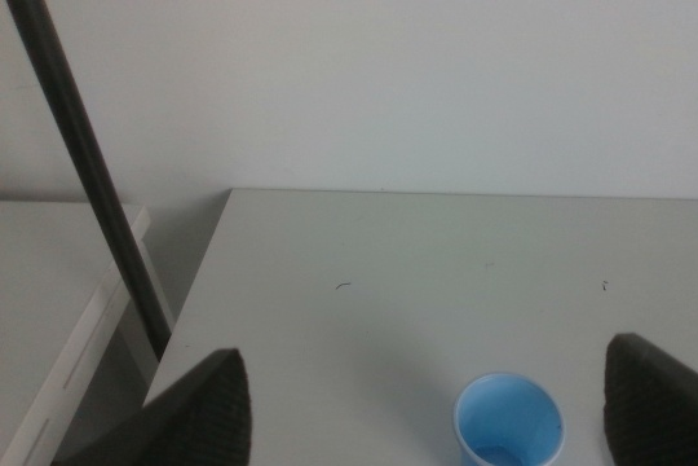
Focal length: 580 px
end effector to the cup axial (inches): 10.2
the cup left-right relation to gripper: right
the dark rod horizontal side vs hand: left
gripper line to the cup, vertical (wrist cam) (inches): 8.8 down
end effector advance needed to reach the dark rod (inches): 11.8
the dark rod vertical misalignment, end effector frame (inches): 2.4 up
